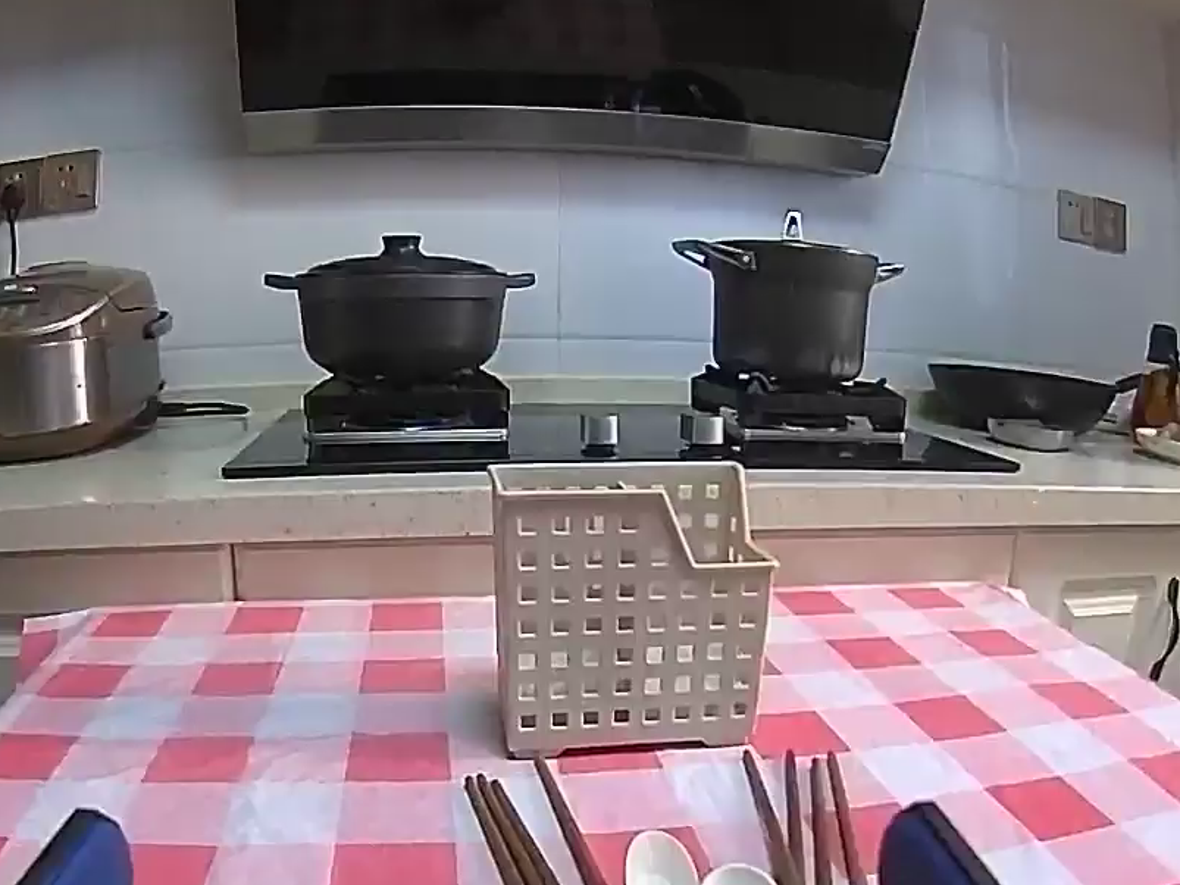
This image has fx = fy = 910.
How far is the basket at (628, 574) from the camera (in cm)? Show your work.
Actual span ≈ 14.5 cm
Edge pixels: (495, 612), (768, 601)
Span in pixels = √((768 − 495)² + (612 − 601)²) = 273 px
Depth = focal length × actual span / span in pixels = 910 × 14.5 / 273 = 48.3 cm
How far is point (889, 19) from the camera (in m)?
0.992
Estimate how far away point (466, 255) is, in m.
1.241
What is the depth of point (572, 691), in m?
0.477
